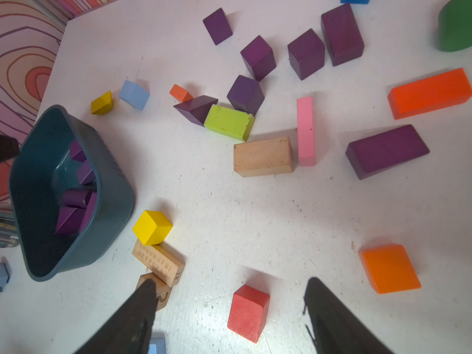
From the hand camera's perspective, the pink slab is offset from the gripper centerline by 3.8cm up.
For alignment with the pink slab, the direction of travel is right.
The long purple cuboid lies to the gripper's right.
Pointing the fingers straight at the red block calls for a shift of 1.5cm to the right and 9.8cm down.
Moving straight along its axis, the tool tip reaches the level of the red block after 4.8cm.
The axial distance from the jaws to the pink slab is 13.1cm.
